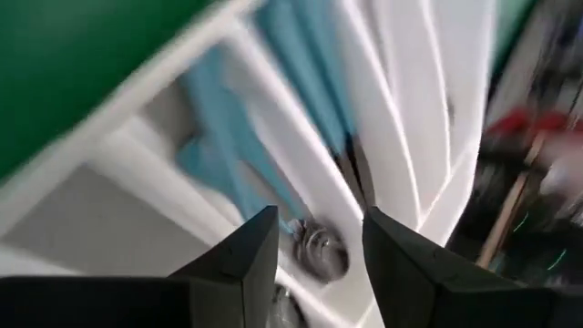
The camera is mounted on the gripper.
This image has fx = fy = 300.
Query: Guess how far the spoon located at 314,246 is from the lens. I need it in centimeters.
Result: About 19.5cm from the camera.
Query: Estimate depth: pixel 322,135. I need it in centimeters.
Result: I'd say 17.4cm.
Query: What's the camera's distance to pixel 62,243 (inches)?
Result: It's 4.0in away.
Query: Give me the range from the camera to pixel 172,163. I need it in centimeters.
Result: It's about 11.8cm away.
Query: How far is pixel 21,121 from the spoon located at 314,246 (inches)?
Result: Close to 6.3in.
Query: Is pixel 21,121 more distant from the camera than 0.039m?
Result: yes
